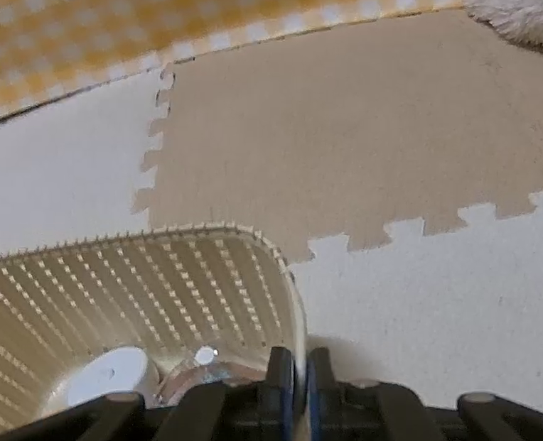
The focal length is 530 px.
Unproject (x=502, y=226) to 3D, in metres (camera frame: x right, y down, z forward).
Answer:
(0.140, 0.004, 0.300)

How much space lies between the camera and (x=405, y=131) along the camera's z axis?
0.38 metres

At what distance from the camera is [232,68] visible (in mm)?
504

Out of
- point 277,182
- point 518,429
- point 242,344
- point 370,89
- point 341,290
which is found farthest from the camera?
point 370,89

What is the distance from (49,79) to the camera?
1.782 feet

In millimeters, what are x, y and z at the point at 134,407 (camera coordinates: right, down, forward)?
(-24, 33, 87)

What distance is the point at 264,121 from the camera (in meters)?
0.43

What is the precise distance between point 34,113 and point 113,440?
0.57 m

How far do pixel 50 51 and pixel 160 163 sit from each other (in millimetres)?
215

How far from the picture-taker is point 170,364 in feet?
0.94

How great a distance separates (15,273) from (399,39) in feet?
1.28

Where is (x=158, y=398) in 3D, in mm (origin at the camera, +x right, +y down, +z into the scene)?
(-57, 89, 252)

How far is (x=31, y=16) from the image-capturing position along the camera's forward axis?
0.47 m

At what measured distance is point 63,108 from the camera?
0.55m

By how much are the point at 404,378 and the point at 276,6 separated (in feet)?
1.29

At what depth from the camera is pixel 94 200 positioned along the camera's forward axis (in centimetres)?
41.7

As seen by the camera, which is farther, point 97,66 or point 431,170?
point 97,66

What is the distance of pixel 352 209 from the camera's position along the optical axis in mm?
340

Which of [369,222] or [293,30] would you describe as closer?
[369,222]

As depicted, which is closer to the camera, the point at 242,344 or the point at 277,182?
the point at 242,344

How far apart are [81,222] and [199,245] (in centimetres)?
21.3

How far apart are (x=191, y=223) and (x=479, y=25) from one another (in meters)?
0.34

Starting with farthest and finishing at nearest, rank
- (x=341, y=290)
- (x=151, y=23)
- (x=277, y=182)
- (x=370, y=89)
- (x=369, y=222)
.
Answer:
(x=151, y=23) → (x=370, y=89) → (x=277, y=182) → (x=369, y=222) → (x=341, y=290)
